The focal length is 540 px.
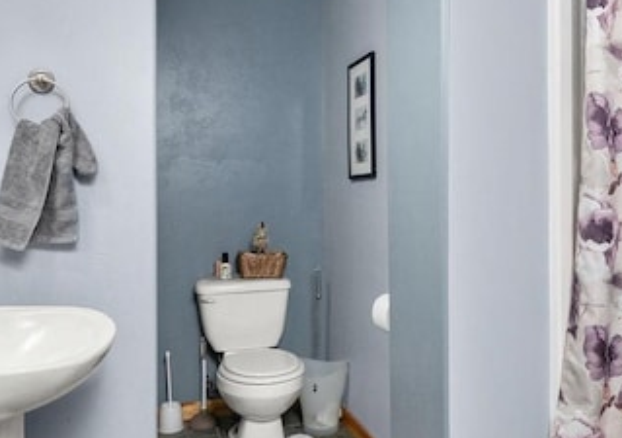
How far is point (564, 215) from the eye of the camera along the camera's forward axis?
159 cm

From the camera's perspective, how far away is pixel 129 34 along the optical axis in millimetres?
1731

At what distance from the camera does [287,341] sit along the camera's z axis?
296 cm

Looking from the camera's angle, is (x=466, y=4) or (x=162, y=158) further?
(x=162, y=158)

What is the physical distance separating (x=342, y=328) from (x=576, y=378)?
1334mm

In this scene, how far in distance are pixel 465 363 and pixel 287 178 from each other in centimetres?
166

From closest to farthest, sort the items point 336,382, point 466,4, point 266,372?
point 466,4 < point 266,372 < point 336,382

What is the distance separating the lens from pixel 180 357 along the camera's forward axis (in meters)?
2.76

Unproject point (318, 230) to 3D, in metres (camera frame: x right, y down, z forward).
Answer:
(0.04, 0.07, 3.00)

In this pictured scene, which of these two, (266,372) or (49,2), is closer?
(49,2)

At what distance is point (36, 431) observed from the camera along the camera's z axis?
5.56 feet

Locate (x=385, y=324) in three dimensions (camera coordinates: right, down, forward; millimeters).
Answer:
(250, 357, 1827)

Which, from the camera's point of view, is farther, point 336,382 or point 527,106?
point 336,382

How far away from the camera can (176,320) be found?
2760 mm

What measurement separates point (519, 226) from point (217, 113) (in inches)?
69.7

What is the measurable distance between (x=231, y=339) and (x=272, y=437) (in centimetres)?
50

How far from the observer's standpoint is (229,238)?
2860mm

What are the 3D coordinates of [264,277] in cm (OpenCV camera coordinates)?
(-24, 30, 274)

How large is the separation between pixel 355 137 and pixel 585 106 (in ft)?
3.74

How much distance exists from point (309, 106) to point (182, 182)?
2.65 ft

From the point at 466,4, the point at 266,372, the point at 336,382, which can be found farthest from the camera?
the point at 336,382

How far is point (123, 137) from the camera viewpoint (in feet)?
5.70

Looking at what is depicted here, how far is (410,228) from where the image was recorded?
167 centimetres
